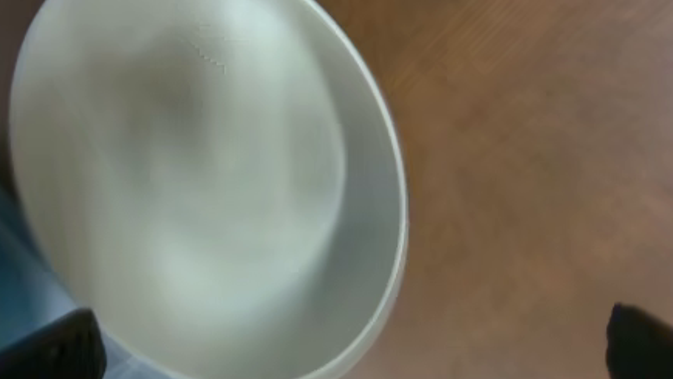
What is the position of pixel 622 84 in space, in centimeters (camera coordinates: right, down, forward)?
(10.9, -4.0, 18.7)

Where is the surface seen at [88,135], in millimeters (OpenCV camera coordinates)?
(-129, -29, 262)

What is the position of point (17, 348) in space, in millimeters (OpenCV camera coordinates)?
(-48, 24, 78)

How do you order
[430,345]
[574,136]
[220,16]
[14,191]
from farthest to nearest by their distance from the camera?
[14,191] → [430,345] → [220,16] → [574,136]

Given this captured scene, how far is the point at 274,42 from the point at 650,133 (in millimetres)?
162

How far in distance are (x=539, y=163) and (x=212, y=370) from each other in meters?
0.187

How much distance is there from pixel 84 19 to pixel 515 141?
0.200 meters

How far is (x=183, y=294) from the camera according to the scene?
0.277 metres

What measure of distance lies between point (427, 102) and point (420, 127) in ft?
0.038

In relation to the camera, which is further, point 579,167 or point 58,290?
point 58,290

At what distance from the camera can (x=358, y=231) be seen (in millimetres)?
246

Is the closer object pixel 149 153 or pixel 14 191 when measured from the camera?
pixel 149 153

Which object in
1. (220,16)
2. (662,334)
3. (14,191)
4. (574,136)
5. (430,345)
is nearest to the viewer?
(662,334)

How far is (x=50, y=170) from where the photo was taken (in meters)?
0.259

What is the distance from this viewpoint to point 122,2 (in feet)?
0.726

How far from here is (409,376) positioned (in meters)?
0.261

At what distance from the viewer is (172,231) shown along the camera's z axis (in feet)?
0.916

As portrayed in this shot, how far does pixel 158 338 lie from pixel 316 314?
8.3 cm

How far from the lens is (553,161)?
0.204 m

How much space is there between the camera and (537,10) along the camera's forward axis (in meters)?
0.189

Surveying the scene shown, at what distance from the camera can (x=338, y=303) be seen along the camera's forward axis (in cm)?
26.2

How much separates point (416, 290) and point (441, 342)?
0.029 m

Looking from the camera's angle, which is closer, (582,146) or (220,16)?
(582,146)
